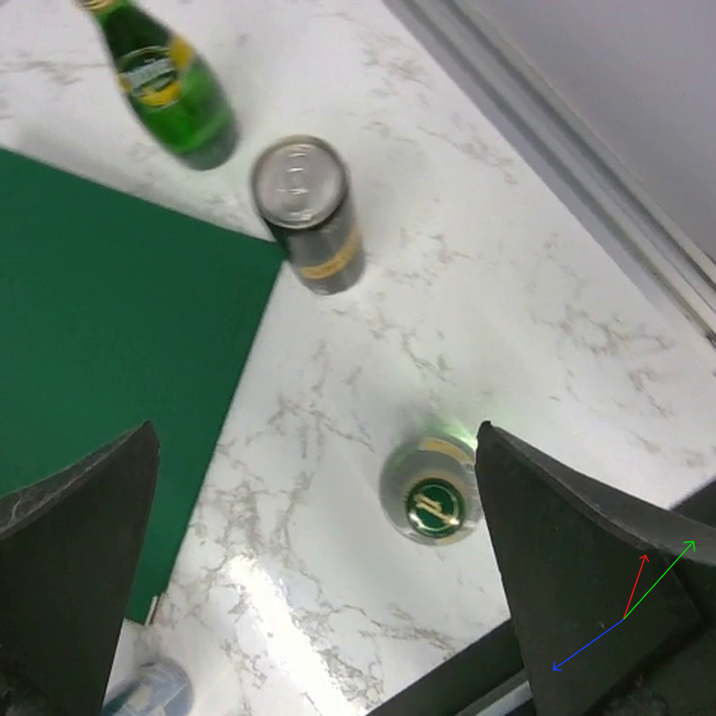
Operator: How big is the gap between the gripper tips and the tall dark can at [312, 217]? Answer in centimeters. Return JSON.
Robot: {"value_cm": 19.4}
